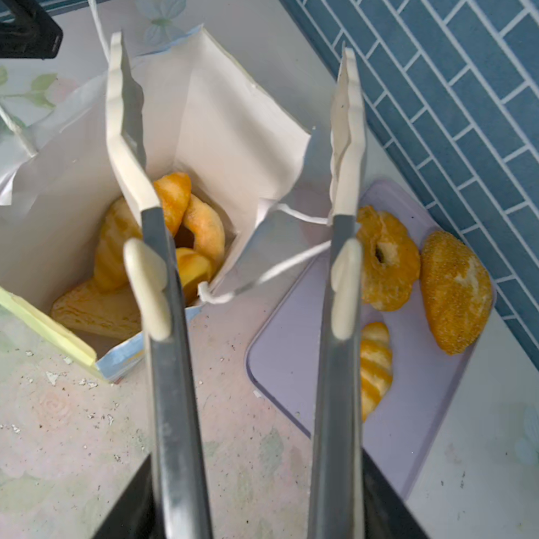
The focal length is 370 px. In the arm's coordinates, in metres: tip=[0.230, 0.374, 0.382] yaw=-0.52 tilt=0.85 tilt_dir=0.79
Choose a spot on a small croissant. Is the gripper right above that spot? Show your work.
Small croissant: at (379, 366)
Going straight down, the gripper lands at: (156, 413)
Error right in the picture ≈ 0.281 m
Error up in the picture ≈ 0.051 m
Picture right, in the arm's axes = (cos(yaw), sin(yaw)) = (cos(-0.52), sin(-0.52)) = (0.868, -0.497)
Picture up, in the arm's axes = (-sin(yaw), cos(yaw)) = (0.497, 0.868)
Move = error right × picture right + error up × picture up = 0.281 × (0.868, -0.497) + 0.051 × (0.497, 0.868) = (0.269, -0.095) m
Target = tip + move = (0.230, 0.374) + (0.269, -0.095) = (0.499, 0.279) m
Distance to move = √(0.269² + (-0.095)²) = 0.285 m
Lined up (within 0.02 m)? 0.285 ≥ 0.02, so no
